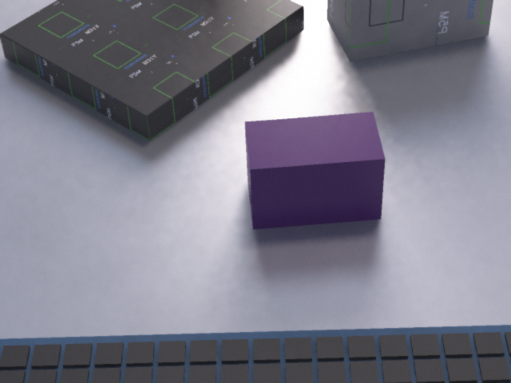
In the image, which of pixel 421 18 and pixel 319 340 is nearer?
pixel 319 340

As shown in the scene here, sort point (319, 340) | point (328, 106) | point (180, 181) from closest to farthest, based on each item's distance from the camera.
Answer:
point (319, 340) → point (180, 181) → point (328, 106)

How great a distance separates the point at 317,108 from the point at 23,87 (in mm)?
239

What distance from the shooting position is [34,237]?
74.0 cm

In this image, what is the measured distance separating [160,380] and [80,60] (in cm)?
31.7

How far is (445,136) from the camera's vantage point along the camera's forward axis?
0.802m

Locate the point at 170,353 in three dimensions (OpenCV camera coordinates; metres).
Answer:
(-0.051, 0.097, 0.642)

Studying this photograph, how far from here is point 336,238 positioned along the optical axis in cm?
73.0

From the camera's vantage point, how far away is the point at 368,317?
678mm

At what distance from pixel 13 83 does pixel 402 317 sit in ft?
1.263

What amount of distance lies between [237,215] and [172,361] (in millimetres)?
145

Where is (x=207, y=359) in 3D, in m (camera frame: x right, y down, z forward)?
(-0.029, 0.100, 0.637)

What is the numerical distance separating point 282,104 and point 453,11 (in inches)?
6.38

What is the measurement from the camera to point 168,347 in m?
0.645

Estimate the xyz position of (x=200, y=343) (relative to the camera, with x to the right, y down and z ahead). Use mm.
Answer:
(-33, 92, 646)

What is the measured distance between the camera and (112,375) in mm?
631

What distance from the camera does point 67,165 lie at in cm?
79.3

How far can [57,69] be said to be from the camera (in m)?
0.843

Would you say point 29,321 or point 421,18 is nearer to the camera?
point 29,321

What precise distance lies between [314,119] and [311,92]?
0.377 feet

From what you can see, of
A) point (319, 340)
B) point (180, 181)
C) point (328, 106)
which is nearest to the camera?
point (319, 340)

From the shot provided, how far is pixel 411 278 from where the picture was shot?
70.1cm

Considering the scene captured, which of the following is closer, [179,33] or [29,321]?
[29,321]
